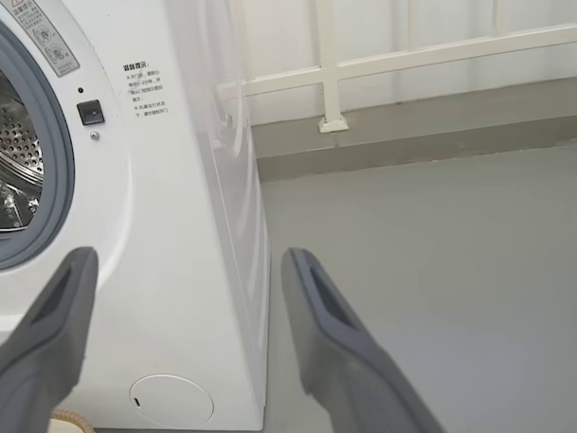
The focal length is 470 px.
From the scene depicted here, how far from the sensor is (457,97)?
131.7 cm

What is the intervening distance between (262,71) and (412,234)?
541mm

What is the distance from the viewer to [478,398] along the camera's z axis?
2.107ft

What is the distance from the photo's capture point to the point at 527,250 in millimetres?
877

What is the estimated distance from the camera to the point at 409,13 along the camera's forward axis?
1.117 metres

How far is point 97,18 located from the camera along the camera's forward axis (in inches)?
12.82

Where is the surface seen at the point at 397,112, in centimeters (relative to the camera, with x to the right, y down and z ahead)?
(27.4, -27.2, 128.4)

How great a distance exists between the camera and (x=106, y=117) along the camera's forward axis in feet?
1.263

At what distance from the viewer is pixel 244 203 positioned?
24.66 inches

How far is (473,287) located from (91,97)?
659 millimetres

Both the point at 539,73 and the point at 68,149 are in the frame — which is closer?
the point at 68,149

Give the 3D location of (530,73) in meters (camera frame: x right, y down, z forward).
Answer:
(0.589, -0.360, 1.294)

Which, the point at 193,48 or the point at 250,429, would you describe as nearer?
the point at 193,48

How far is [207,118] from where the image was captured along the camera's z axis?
419 millimetres

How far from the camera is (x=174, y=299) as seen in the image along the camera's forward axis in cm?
47.2

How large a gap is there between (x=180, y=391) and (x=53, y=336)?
1.691 feet

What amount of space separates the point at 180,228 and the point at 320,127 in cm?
85.6

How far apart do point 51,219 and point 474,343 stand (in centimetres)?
58.1

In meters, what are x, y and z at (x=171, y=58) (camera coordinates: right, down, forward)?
(-0.089, -0.123, 0.346)

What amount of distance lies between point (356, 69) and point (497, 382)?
0.749m

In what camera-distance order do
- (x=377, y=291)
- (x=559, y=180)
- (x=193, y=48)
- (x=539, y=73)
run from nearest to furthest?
(x=193, y=48) → (x=377, y=291) → (x=559, y=180) → (x=539, y=73)

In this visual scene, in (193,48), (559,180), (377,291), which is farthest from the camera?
(559,180)

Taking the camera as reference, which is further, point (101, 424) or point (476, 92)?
point (476, 92)
